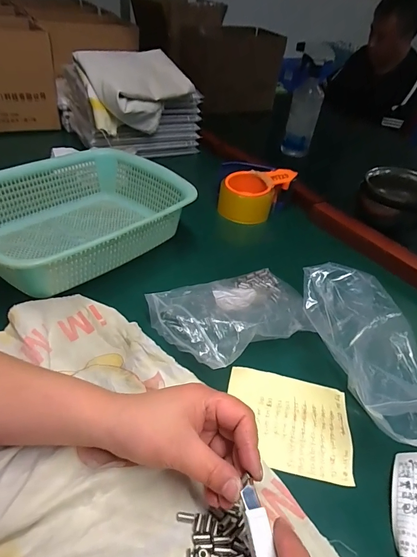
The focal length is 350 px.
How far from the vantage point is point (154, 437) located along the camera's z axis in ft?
0.753

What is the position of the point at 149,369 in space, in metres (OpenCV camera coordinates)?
(-0.062, 0.096, 0.355)

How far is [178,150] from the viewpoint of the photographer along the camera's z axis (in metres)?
0.834

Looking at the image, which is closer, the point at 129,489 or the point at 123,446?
the point at 123,446

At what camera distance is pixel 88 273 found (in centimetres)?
43.0

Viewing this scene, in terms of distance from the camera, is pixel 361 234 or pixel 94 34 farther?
pixel 94 34

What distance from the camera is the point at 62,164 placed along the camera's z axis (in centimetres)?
55.2

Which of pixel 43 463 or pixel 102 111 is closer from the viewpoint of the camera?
pixel 43 463

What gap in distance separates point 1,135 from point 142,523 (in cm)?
85.2

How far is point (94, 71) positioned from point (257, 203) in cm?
43.3

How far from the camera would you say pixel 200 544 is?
0.767ft

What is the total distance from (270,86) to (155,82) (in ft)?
1.842

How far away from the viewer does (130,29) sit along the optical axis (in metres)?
0.987

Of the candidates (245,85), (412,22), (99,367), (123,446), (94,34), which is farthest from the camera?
(412,22)

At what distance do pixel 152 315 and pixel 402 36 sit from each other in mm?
1751

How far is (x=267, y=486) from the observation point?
0.274 metres

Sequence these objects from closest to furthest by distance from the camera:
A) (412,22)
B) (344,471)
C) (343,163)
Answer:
(344,471), (412,22), (343,163)

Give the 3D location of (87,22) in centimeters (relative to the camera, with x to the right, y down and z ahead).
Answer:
(-30.7, -63.9, 94.4)

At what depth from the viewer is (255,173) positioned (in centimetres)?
65.1

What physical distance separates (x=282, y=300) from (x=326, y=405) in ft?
0.473

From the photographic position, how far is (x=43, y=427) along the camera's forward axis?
250 mm

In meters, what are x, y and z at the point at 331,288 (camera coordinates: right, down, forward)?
(0.145, 0.014, 0.417)

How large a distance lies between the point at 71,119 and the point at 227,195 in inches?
18.68
